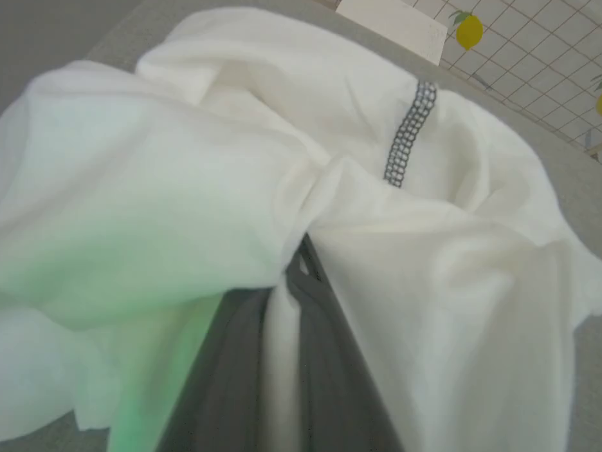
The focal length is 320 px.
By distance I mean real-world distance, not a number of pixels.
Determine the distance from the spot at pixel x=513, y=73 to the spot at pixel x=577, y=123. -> about 19.7 centimeters
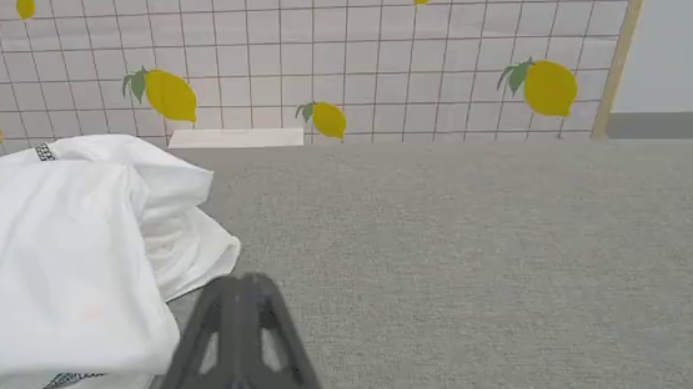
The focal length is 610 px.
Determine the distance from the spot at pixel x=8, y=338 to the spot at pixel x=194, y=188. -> about 11.9 centimeters
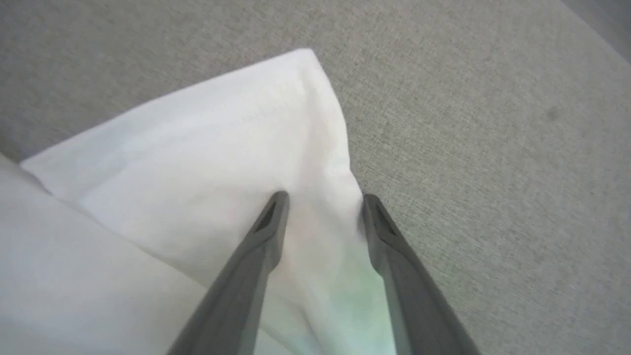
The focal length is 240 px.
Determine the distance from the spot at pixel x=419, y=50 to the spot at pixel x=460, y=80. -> about 2.3 centimeters
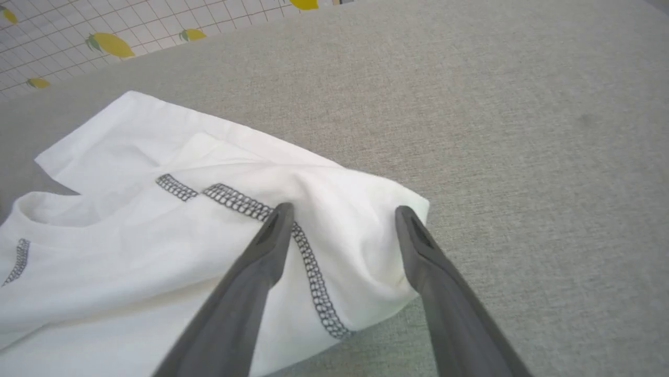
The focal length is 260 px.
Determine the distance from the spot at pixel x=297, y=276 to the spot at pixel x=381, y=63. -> about 18.3 centimeters
